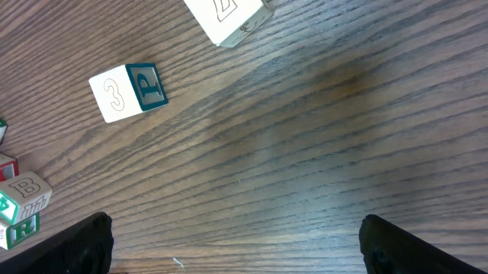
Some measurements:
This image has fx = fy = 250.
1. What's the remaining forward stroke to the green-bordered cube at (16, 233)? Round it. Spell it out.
Ten centimetres
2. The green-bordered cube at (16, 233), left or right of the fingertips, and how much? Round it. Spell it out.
Left: twenty-two centimetres
